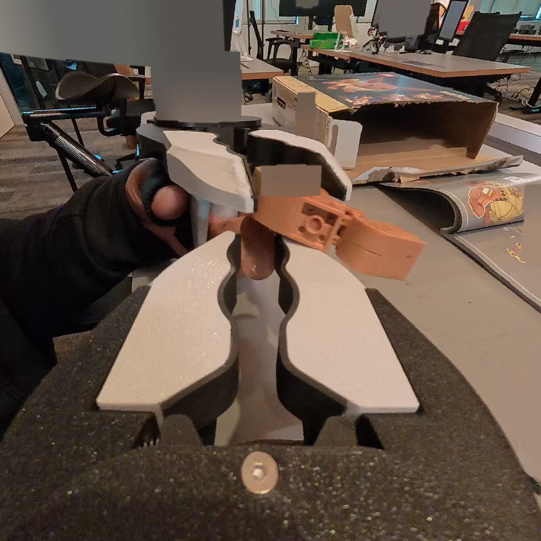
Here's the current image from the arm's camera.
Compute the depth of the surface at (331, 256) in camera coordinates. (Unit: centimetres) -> The depth is 28.5 centimetres.
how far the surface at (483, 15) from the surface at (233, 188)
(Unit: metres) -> Roughly 3.728 metres.
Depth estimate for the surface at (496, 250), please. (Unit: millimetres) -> 297 millimetres or so.
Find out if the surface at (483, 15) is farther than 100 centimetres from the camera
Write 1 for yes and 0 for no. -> 1
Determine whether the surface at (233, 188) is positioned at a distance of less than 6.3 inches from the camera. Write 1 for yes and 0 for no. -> 1
